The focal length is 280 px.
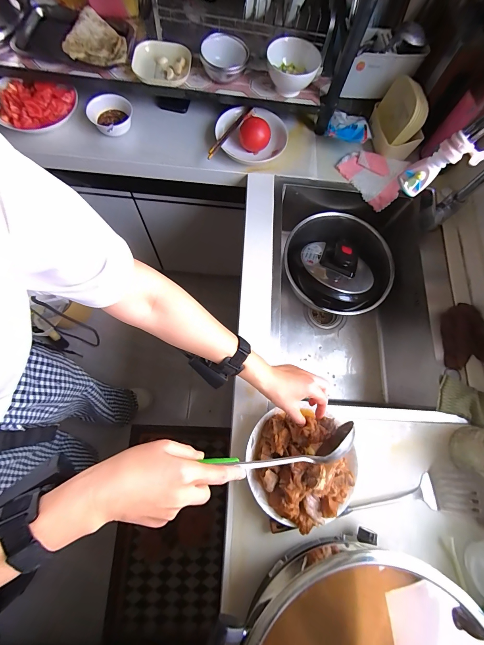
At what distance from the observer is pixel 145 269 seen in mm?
334

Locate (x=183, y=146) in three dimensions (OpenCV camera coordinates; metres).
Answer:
(-0.156, -0.467, 0.735)

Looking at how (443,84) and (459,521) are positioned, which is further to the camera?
(443,84)

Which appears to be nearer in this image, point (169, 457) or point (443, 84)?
point (169, 457)

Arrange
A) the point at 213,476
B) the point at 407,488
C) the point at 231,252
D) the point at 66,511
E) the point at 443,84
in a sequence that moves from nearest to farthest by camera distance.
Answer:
the point at 66,511, the point at 213,476, the point at 407,488, the point at 443,84, the point at 231,252

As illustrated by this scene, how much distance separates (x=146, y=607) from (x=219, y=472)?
4.413ft

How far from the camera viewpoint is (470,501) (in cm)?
52.1

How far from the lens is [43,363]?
1.753 ft

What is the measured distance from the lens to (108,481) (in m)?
0.26

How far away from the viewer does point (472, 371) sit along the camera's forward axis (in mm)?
619

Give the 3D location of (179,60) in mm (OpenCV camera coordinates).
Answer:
(-154, -643, 679)

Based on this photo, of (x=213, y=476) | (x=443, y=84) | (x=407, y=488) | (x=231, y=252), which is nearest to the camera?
(x=213, y=476)

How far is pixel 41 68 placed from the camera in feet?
2.20

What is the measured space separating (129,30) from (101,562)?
2.07 m

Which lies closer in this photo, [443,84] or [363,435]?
[363,435]

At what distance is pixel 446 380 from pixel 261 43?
93.7 cm

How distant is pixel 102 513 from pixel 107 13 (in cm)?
108.1

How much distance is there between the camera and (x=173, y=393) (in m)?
1.34

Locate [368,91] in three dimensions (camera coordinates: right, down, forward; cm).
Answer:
(33.8, -61.8, 74.1)

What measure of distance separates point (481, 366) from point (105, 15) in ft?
4.08

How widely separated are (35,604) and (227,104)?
6.531 feet

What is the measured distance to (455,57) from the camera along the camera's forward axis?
62.7 centimetres

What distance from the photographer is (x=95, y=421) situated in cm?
100.4
